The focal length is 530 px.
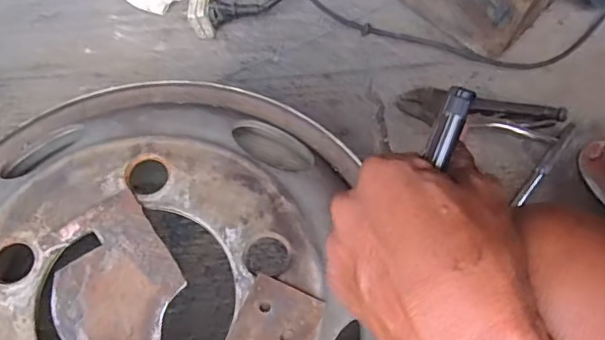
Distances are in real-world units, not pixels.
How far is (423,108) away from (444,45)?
11.8 centimetres

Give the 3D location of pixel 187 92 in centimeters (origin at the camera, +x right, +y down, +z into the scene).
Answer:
(-11.1, -7.4, 52.2)

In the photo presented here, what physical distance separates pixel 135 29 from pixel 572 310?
2.313 ft

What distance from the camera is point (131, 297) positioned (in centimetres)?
38.7

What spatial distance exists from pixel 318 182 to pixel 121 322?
191 mm

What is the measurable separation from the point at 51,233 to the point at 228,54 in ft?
1.343

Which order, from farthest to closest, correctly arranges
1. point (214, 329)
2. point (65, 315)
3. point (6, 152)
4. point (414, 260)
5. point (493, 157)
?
point (493, 157) → point (214, 329) → point (6, 152) → point (65, 315) → point (414, 260)

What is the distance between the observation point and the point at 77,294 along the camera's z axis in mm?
389

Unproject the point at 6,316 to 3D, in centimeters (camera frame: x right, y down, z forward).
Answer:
(-22.0, 10.9, 38.7)

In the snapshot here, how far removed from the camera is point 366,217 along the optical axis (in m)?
0.234

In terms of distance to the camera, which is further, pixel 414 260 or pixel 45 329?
pixel 45 329

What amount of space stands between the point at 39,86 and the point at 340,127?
1.347ft

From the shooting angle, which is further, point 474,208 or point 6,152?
point 6,152

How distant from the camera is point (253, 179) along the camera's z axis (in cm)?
43.6

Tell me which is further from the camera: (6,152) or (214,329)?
(214,329)

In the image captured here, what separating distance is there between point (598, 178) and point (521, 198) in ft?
0.298

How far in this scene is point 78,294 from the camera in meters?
0.389

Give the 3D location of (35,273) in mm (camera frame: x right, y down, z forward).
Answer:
(-205, 80, 402)

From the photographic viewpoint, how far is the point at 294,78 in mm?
737

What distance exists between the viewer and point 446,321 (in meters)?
0.205

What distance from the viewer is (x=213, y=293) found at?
611mm

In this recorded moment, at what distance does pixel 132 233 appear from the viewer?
409mm

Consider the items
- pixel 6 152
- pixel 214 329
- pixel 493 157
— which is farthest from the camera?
pixel 493 157
